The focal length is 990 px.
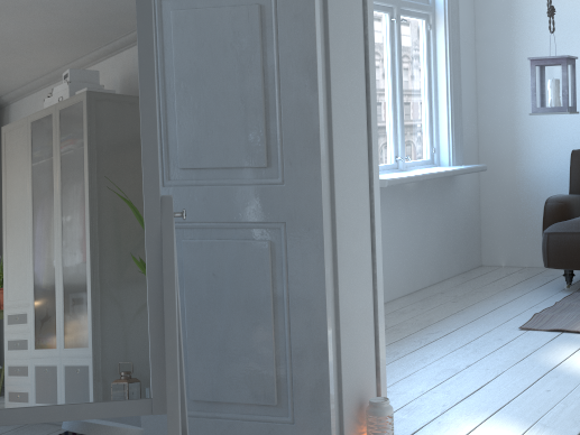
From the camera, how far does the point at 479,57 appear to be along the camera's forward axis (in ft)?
22.7

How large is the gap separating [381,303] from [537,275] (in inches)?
137

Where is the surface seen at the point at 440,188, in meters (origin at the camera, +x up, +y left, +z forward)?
(0.19, -0.98, 6.46)

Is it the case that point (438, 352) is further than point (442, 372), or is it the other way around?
point (438, 352)

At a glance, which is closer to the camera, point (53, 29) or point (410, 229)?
point (53, 29)

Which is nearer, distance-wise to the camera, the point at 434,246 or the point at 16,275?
the point at 16,275

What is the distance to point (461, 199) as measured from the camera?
676 centimetres

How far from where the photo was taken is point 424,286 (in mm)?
6275

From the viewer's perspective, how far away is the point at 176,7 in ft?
10.3

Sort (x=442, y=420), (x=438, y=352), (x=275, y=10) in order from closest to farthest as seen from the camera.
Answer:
(x=275, y=10) < (x=442, y=420) < (x=438, y=352)

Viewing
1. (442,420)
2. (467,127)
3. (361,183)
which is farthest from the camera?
(467,127)

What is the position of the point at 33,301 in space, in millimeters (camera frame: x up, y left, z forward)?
(-203, 626, 2529)

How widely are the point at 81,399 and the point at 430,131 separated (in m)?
4.28

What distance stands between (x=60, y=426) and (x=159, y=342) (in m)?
1.38

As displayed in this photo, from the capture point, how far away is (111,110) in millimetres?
2540

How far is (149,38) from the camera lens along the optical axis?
253 cm

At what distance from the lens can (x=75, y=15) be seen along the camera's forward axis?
254 cm

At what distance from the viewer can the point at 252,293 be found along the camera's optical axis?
10.2 feet

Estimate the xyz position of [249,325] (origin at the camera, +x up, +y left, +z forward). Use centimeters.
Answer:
(-33, 12, 313)

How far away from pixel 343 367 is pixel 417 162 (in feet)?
11.0

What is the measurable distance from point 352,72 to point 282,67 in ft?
0.86

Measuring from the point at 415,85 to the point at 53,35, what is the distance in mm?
4039

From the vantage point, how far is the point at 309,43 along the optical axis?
9.69 feet
